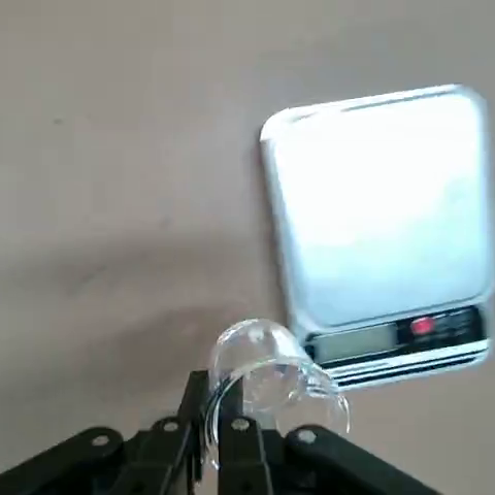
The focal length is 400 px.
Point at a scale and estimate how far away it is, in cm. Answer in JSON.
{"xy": [382, 195], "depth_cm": 26.3}
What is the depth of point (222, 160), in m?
0.28
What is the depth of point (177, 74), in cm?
27.4
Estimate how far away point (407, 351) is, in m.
0.29
